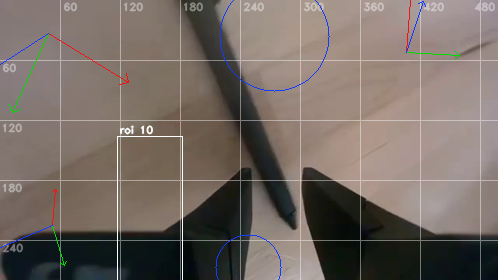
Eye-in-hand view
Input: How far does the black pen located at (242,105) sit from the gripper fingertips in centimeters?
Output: ~3.5 centimeters
